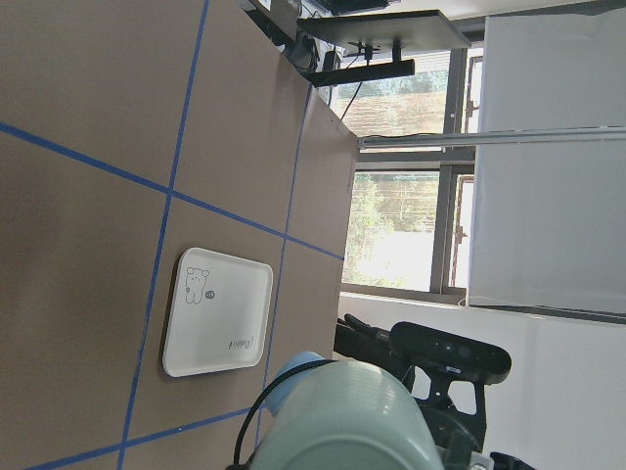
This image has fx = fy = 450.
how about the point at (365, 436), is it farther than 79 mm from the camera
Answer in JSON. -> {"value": true}
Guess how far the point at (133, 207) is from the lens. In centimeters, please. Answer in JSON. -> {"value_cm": 67.9}
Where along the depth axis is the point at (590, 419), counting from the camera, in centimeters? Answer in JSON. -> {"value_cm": 194.9}
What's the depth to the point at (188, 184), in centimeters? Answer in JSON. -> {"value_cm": 78.3}
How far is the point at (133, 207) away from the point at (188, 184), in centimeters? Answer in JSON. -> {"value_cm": 12.5}
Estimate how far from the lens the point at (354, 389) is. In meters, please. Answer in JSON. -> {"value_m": 0.191}
